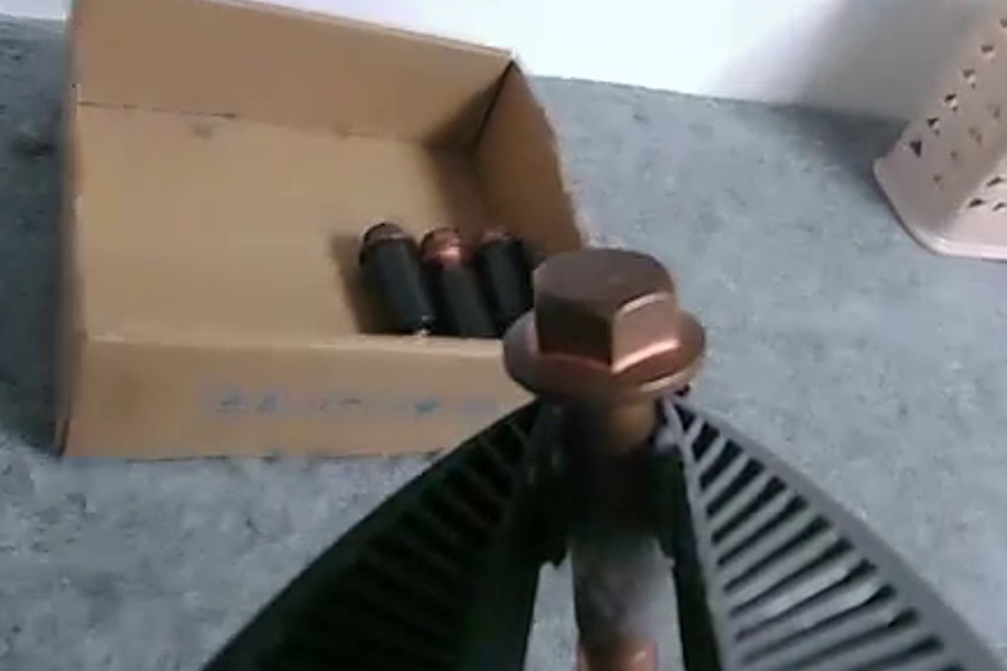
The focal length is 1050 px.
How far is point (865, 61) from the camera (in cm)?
58.9
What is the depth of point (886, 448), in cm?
42.3
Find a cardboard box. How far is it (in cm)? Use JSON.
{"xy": [243, 136], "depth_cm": 38.7}
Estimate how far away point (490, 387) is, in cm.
30.8
